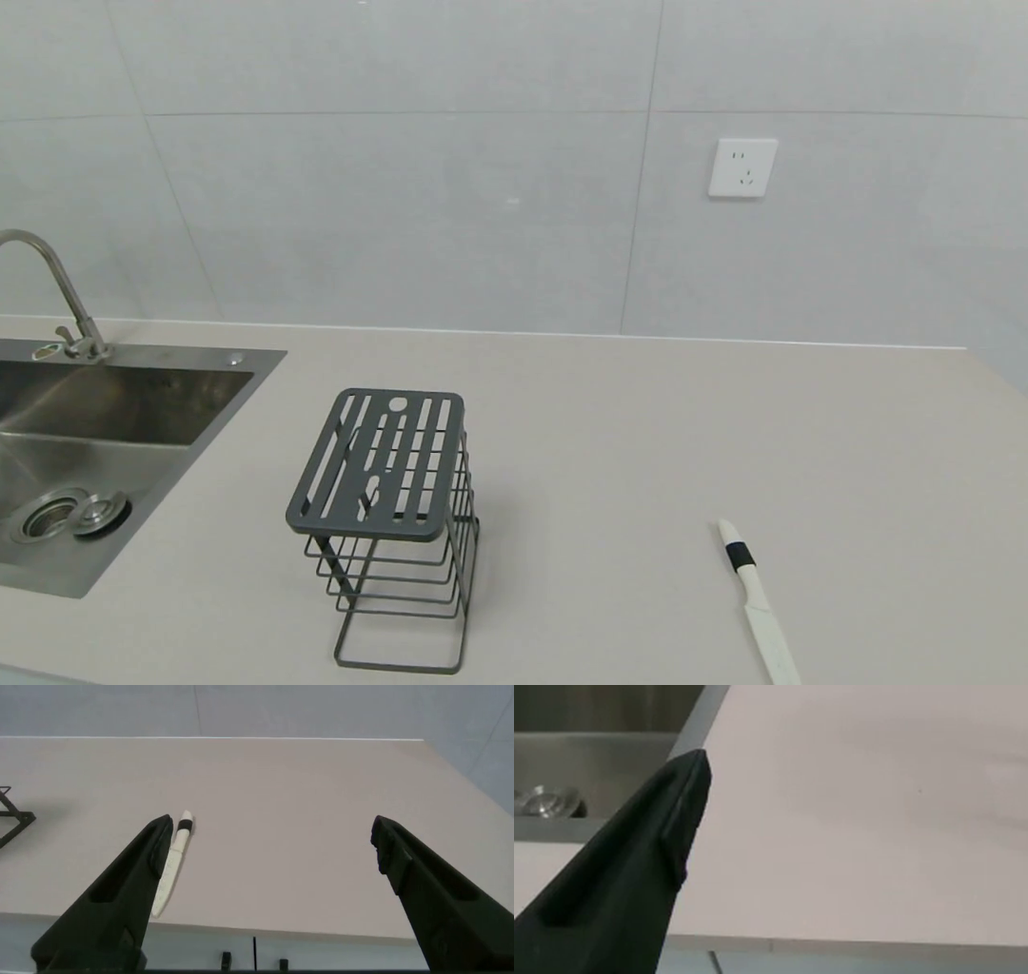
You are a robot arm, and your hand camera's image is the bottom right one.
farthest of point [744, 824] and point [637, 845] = Point [744, 824]
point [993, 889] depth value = 30.7 cm
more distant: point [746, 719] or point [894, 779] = Point [746, 719]
